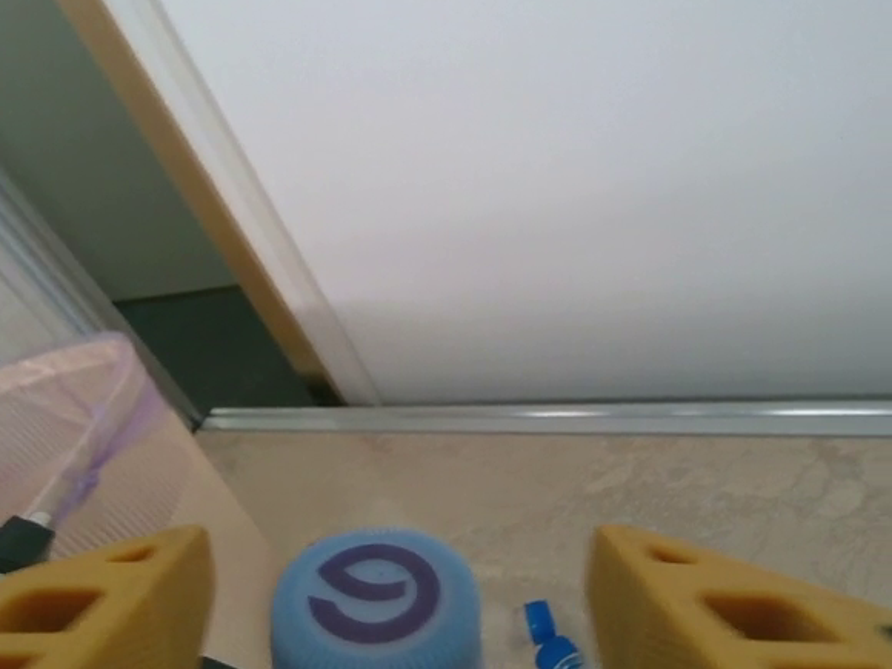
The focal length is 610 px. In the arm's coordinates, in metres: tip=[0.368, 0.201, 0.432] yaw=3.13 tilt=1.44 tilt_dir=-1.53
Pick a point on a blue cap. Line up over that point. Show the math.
Blue cap: at (559, 655)
Where the gripper would land: (400, 554)
Offset right in the picture ≈ -0.028 m, after correcting for the viewing angle (in raw pixels, the point is right of the landing spot)
Offset up in the picture ≈ 0.169 m, after correcting for the viewing angle (in raw pixels, the point is below the landing spot)
Picture right, in the arm's axes = (cos(yaw), sin(yaw)) = (cos(3.13), sin(3.13)) = (-1.000, 0.012)
Picture up, in the arm's axes = (-sin(yaw), cos(yaw)) = (-0.012, -1.000)
Move = offset right × picture right + offset up × picture up = -0.028 × (-1.000, 0.012) + 0.169 × (-0.012, -1.000) = (0.026, -0.169) m
New position = tip + move = (0.368, 0.201) + (0.026, -0.169) = (0.394, 0.032) m
Length of the move = √(0.026² + (-0.169)²) = 0.171 m
Lined up already (within 0.02 m)? 0.171 ≥ 0.02, so no
